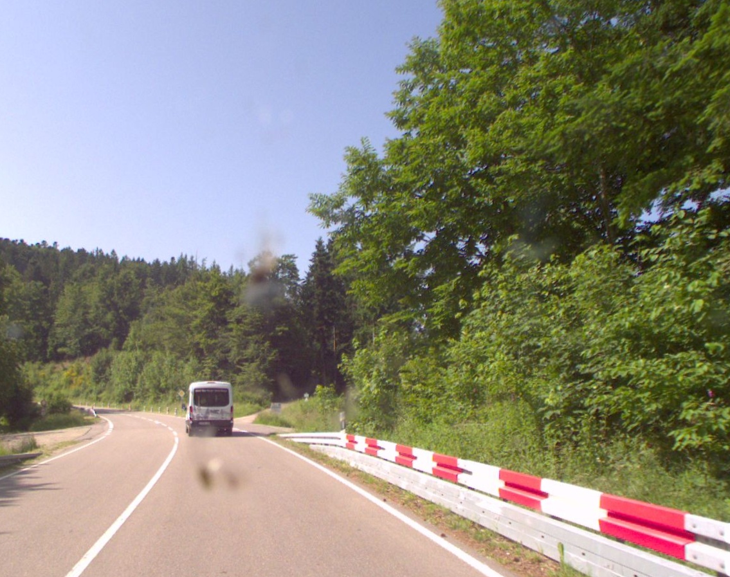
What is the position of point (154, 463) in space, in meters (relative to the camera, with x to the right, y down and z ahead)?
(-5.28, 4.25, 14.53)

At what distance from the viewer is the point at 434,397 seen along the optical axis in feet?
50.9

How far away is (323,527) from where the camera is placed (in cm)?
712

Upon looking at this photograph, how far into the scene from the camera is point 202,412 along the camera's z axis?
84.1 ft

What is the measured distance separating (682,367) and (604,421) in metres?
2.43

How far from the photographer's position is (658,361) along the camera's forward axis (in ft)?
28.2

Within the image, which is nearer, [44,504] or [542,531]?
[542,531]

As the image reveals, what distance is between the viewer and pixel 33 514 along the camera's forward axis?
7590 millimetres

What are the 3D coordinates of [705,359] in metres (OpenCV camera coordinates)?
(3.82, 0.91, 8.35)

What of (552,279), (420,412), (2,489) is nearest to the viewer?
(2,489)

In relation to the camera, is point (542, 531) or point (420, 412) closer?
point (542, 531)

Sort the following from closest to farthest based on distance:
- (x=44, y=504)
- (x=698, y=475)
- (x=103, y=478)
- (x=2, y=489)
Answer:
1. (x=698, y=475)
2. (x=44, y=504)
3. (x=2, y=489)
4. (x=103, y=478)

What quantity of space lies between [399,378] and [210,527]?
13.5 metres

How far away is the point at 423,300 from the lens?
20.8 metres

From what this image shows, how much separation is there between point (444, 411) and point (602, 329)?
162 inches

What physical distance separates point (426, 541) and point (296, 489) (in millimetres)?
3945

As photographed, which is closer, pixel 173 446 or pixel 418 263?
pixel 418 263

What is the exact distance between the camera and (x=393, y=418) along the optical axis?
18.1 meters

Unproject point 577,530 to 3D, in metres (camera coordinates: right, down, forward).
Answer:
(2.12, 2.48, 6.78)

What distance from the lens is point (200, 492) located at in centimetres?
984

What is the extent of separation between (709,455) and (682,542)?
3.99 meters

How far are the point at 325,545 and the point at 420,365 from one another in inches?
451

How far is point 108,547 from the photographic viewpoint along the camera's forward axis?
19.7 feet
